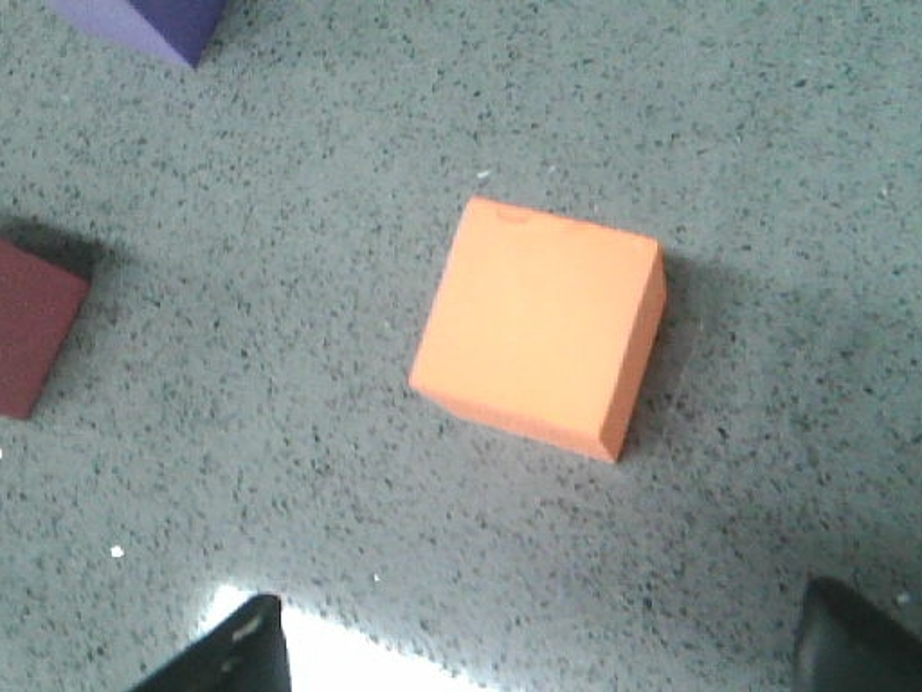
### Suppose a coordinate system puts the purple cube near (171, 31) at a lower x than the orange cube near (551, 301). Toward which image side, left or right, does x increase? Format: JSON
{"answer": "right"}

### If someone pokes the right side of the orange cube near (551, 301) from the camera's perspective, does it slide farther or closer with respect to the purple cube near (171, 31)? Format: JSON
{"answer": "closer"}

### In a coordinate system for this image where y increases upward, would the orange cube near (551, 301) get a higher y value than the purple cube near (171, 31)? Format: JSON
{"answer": "no"}

